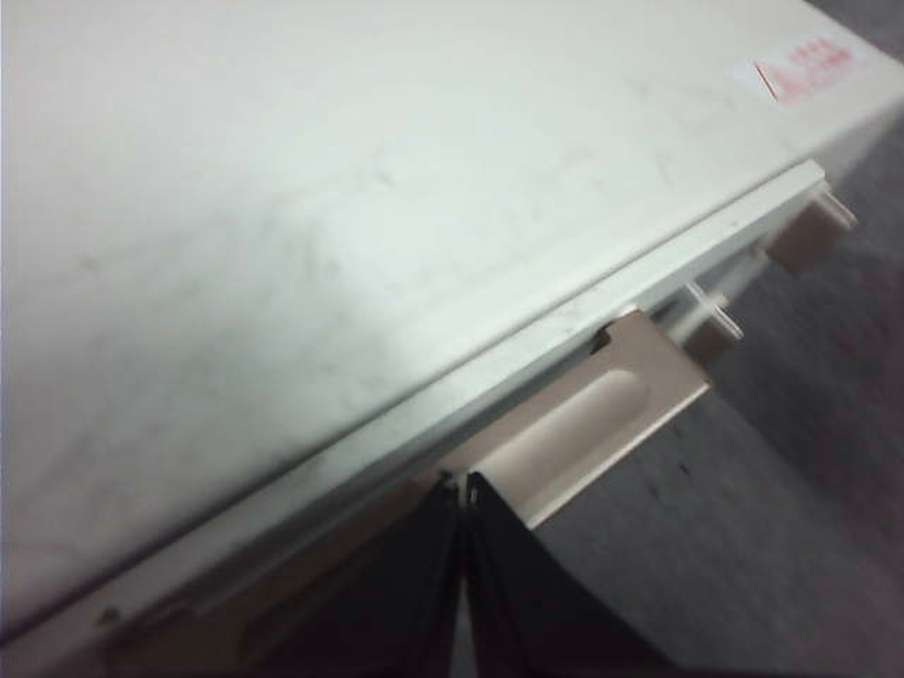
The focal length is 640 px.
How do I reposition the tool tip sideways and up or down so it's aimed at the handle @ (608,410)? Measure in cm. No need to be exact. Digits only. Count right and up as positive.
(3, 1)
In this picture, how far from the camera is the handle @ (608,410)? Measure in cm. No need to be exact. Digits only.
14
